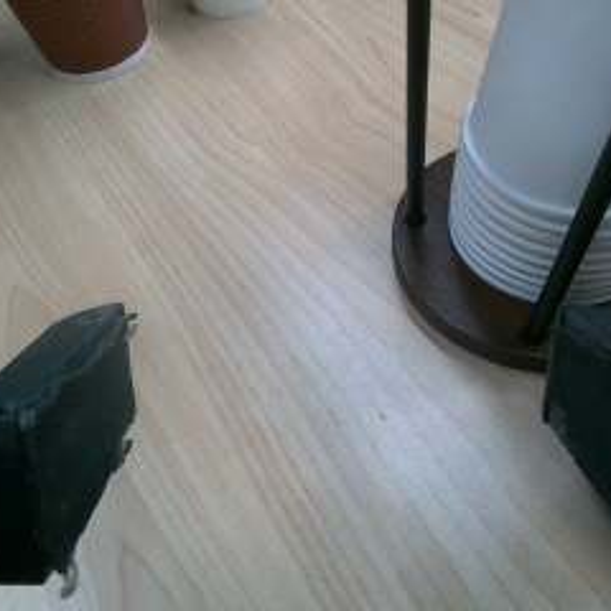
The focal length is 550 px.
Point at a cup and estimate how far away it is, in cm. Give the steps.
Pixel: (87, 31)
Edges: (34, 40), (146, 40)
Size in the image = 146 - 34 = 112 px
True size: about 6.1 cm
Distance from the camera = focal length * true size / size in the image = 550 * 6.1 / 112 = 30.0 cm
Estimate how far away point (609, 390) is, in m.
0.080
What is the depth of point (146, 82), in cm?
31.2
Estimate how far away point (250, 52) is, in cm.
31.6
